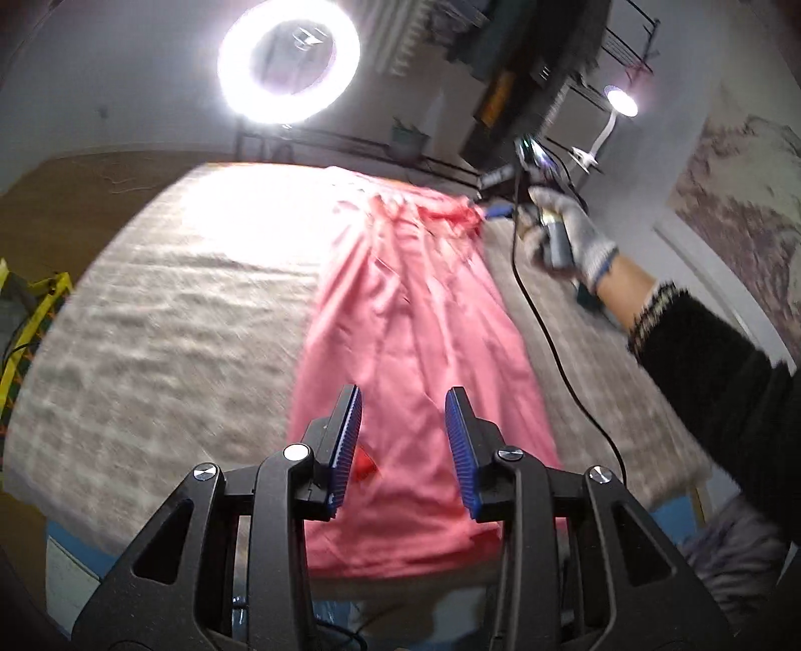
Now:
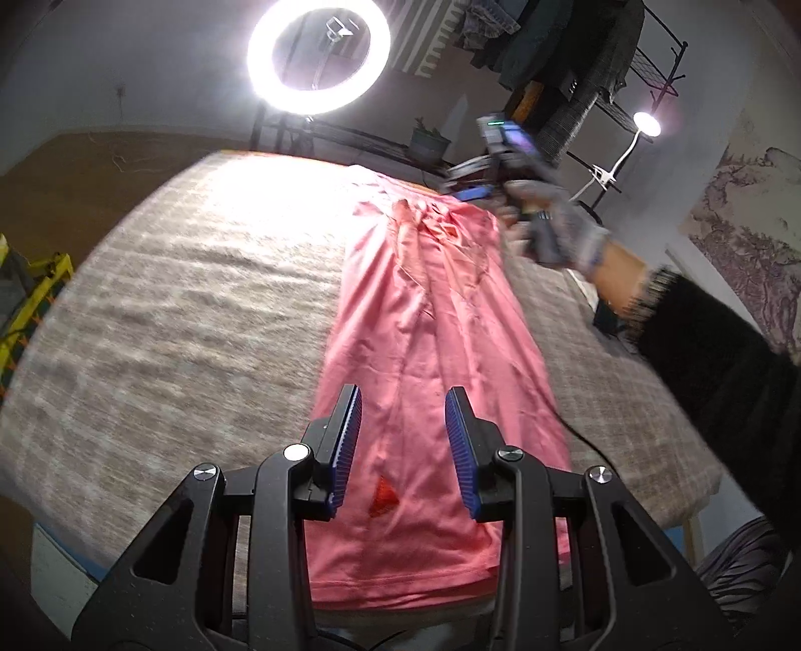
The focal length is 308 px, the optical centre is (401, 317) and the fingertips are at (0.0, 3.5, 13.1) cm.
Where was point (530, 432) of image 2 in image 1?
[508, 402]
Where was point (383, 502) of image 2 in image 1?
[362, 471]
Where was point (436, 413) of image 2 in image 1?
[412, 389]
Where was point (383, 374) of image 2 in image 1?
[360, 355]
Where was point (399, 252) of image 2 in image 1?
[375, 244]
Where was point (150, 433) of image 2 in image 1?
[150, 422]
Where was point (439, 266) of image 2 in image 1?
[416, 254]
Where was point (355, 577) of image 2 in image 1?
[338, 544]
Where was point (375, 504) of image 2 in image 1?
[355, 473]
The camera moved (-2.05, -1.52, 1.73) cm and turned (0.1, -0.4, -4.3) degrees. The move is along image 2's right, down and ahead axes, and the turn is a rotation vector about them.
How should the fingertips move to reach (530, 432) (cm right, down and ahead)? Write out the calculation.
Same point in image 1: (508, 402)
Lens distortion: too large to triangulate
Depth by eye: about 23.7 cm
Right of the camera: about 11.2 cm
Down from the camera: about 9.9 cm
Offset = (right, down, depth) - fingertips = (11.2, 9.9, 23.7) - (0.0, 3.5, 13.1) = (11.2, 6.4, 10.6) cm
Between the fingers? no
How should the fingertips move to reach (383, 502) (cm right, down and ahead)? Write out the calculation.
Same point in image 1: (362, 471)
Lens distortion: too large to triangulate
Depth by eye: about 16.6 cm
Right of the camera: about -1.1 cm
Down from the camera: about 11.4 cm
Offset = (right, down, depth) - fingertips = (-1.1, 11.4, 16.6) - (0.0, 3.5, 13.1) = (-1.1, 7.9, 3.5) cm
Between the fingers? no
